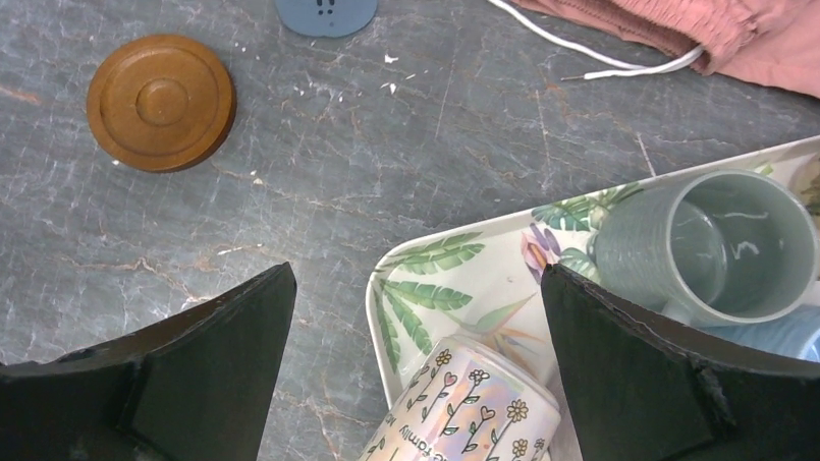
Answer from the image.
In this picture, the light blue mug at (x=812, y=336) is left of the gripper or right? right
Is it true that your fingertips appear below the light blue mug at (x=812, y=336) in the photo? no
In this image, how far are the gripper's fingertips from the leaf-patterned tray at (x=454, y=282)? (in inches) 7.1
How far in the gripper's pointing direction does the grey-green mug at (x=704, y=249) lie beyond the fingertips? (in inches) 4.3
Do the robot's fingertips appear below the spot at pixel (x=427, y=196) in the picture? yes
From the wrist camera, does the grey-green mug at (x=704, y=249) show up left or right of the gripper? right
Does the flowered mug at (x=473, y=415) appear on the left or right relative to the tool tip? right
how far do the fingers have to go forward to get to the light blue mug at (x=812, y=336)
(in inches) 0.9
